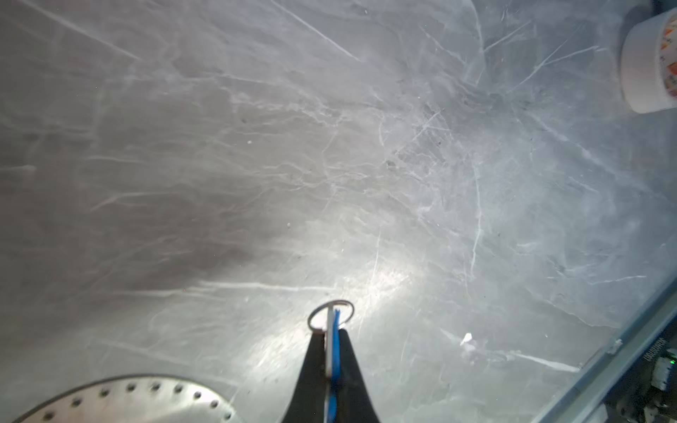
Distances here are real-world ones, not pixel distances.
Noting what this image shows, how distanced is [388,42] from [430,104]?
0.052 metres

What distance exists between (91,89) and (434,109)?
0.689 feet

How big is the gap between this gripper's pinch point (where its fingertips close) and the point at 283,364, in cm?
8.1

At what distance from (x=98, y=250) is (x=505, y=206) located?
289 millimetres

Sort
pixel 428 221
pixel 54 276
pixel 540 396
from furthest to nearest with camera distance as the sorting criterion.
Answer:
pixel 540 396, pixel 428 221, pixel 54 276

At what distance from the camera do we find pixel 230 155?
0.139 metres

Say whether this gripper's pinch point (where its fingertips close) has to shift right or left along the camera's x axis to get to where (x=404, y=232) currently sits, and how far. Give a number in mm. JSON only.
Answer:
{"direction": "right", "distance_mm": 57}

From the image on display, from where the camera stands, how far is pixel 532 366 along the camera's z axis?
0.233 m

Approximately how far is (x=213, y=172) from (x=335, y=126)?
8.0 cm

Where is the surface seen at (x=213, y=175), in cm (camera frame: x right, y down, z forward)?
(-6.7, -1.7, 13.7)

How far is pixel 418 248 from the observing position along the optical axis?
0.184 meters

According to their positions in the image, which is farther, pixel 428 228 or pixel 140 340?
pixel 428 228

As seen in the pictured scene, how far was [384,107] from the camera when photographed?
169 millimetres

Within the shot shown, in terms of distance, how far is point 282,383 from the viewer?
0.511ft

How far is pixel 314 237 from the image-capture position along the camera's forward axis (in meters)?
0.157

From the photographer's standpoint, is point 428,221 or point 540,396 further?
point 540,396

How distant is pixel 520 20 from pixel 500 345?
0.887 ft

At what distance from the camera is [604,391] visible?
0.279 metres

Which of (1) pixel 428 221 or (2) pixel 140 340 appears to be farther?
(1) pixel 428 221

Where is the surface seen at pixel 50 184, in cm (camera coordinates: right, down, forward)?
(-13.6, -1.0, 11.5)

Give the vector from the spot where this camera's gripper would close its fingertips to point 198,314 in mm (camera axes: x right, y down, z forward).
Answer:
(-76, 7, 44)

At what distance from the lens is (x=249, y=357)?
5.83 inches

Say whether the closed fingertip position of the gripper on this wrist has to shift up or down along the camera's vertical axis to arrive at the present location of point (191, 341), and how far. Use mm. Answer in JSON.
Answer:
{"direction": "down", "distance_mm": 22}

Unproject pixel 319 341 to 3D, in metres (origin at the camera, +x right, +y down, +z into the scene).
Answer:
(-0.004, 0.044, 0.084)

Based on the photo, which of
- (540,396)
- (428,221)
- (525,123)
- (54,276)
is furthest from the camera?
(540,396)

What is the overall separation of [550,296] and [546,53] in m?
0.216

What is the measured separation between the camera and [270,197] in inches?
5.79
